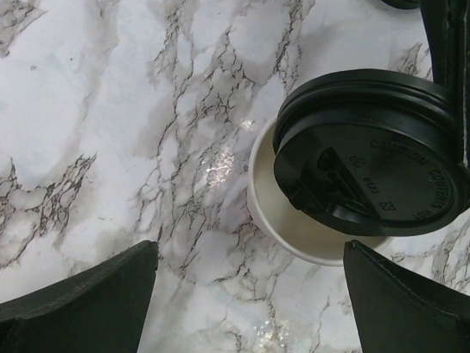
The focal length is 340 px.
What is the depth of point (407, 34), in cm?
31.9
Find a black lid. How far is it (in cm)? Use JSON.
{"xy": [365, 142], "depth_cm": 11.7}
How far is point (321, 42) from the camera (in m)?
0.30
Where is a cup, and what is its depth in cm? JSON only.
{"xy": [308, 239], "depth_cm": 18.3}
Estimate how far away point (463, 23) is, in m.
0.10
